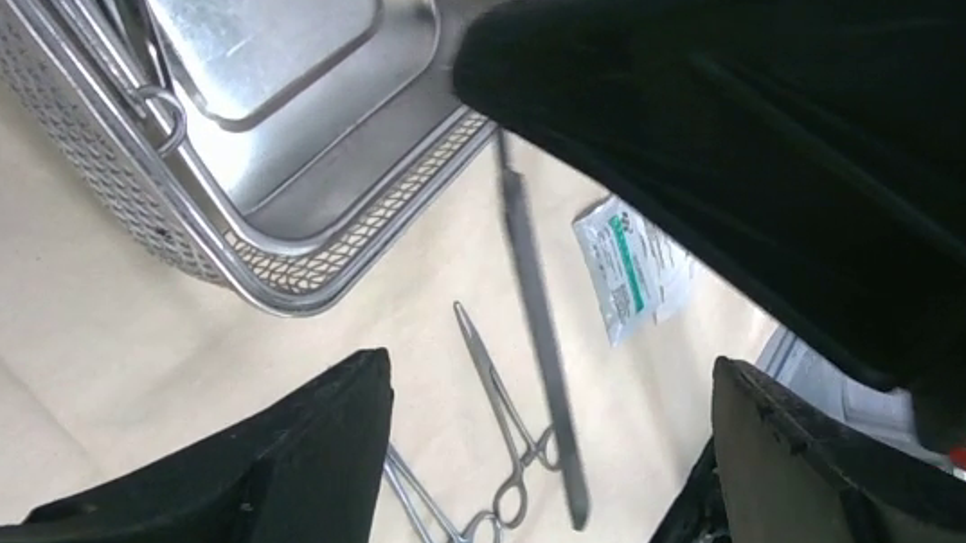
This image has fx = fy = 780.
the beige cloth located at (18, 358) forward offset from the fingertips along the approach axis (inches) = 2
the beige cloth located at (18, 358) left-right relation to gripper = left
